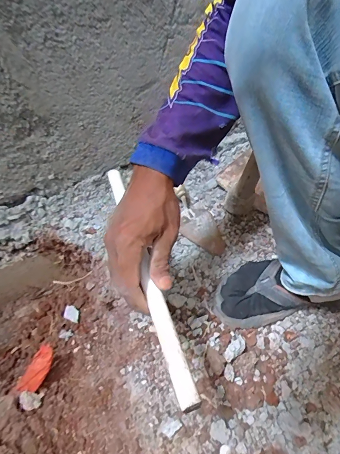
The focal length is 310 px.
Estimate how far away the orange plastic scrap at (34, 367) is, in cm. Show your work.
Endpoints: (49, 344), (19, 392)
Physical size ≈ 9.8 cm
Apparent size = √((49 - 19)² + (392 - 344)²) = 57 px
Depth = focal length · physical size / apparent size = 310 · 9.8 / 57 = 53.3 cm
